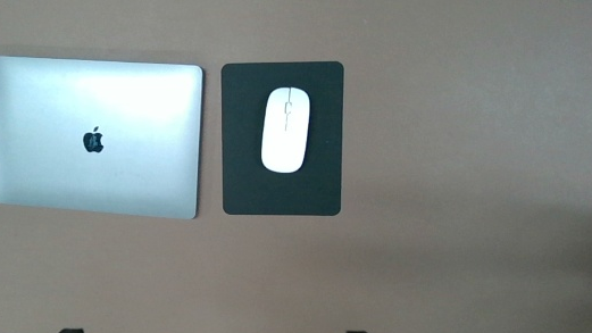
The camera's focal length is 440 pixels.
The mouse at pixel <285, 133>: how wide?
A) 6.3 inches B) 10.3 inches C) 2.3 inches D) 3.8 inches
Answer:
C
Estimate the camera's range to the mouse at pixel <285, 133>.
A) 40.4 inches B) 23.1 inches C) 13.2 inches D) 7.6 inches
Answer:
B
